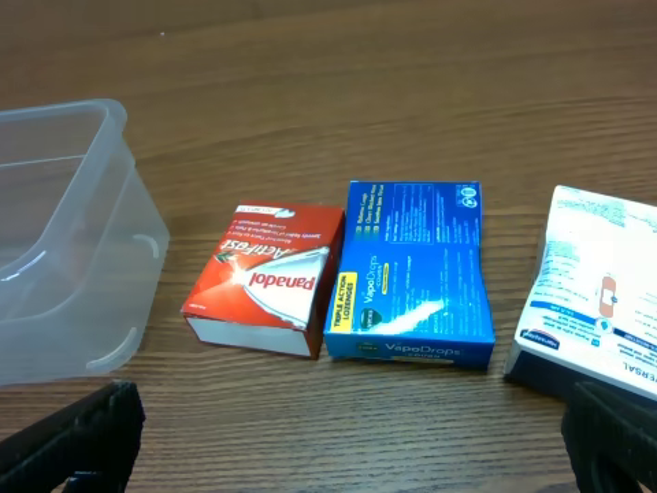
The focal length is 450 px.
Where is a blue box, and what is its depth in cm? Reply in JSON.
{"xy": [411, 274], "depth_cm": 22.9}
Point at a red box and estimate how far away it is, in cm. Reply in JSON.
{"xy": [266, 278], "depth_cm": 23.8}
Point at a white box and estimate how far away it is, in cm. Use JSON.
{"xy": [628, 301], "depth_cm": 19.7}
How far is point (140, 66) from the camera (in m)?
0.495
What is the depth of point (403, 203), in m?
0.263
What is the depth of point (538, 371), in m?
0.199
